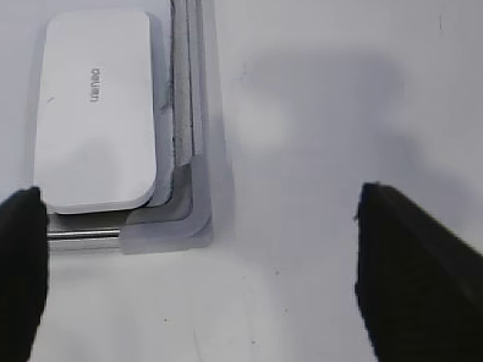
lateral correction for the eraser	left
